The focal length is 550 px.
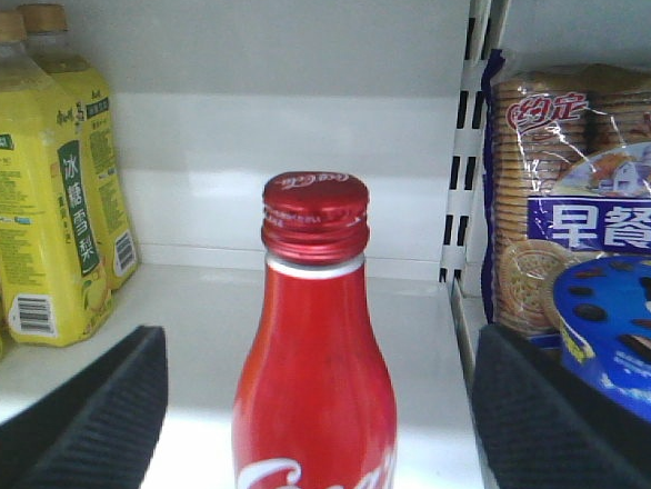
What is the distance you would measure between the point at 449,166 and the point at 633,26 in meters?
0.147

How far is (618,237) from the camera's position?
0.327 meters

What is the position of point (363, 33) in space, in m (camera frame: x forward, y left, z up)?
(0.385, -0.027, 0.148)

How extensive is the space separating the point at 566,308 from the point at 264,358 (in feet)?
0.457

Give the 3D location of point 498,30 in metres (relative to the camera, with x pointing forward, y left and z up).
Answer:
(0.344, -0.108, 0.134)

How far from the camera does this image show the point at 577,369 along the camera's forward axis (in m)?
0.227

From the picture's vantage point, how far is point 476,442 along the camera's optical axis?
1.010ft

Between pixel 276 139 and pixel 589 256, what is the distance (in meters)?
0.235

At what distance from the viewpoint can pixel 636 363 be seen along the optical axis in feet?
0.648

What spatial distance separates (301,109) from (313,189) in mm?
294

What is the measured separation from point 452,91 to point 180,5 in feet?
0.671

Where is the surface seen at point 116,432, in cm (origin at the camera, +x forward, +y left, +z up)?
(9.2, 3.4, -3.1)

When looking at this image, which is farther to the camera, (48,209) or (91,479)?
(48,209)

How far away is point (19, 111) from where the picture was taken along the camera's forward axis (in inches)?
12.43

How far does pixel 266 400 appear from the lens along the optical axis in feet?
0.489

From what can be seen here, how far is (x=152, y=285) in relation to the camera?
1.503ft

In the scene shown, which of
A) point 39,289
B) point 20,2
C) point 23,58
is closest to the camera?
point 23,58

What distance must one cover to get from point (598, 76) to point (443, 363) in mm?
201

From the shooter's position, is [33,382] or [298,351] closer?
[298,351]

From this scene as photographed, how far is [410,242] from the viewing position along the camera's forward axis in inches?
17.99

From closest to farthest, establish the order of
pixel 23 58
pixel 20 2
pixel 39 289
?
pixel 23 58, pixel 39 289, pixel 20 2

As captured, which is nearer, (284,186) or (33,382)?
(284,186)

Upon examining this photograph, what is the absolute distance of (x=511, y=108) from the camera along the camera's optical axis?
0.333 m
